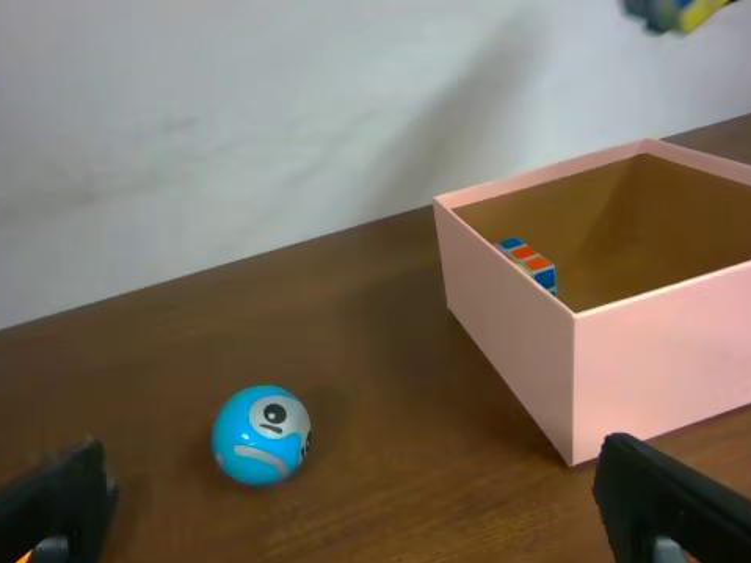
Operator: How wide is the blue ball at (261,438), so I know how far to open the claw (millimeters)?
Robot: Just about 56 mm.
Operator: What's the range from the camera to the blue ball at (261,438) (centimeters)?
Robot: About 28.5 cm.
